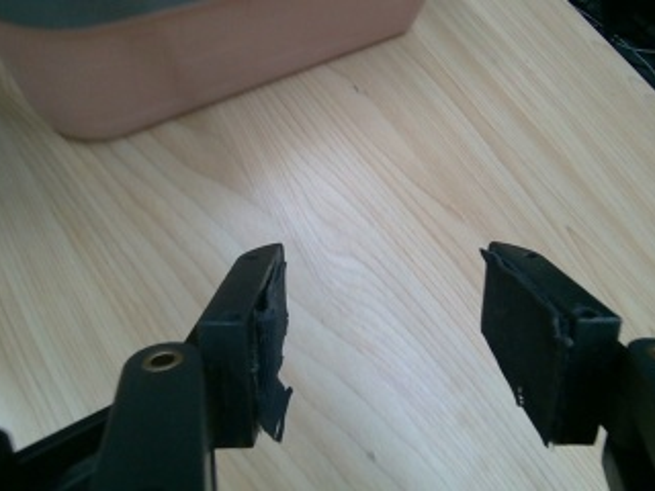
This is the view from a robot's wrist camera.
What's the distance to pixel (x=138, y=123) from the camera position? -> Around 0.229 metres.
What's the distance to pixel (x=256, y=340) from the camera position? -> Around 0.077 metres.
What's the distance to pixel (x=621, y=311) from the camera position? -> Around 0.254 metres.
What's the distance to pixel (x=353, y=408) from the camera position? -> Around 0.199 metres.
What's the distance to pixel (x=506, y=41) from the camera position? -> Around 0.337 metres.
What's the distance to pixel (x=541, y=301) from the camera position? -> Around 0.075 metres.
